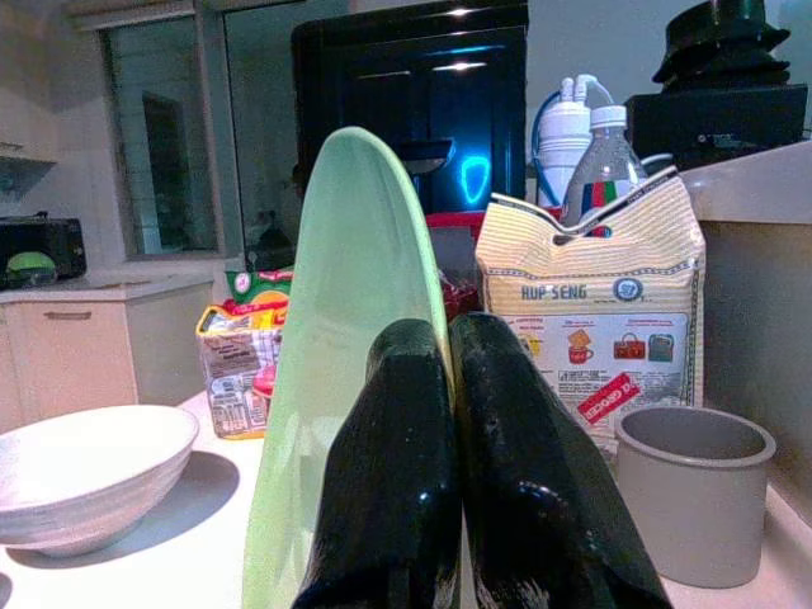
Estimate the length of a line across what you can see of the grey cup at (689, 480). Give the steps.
Real size ≈ 10.8 cm
Opposite edges: (676, 582), (700, 407)
Size in the image = √((700 − 676)² + (582 − 407)²) = 177 px
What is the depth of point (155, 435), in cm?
41.7
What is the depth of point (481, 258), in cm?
38.5
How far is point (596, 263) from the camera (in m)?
0.363
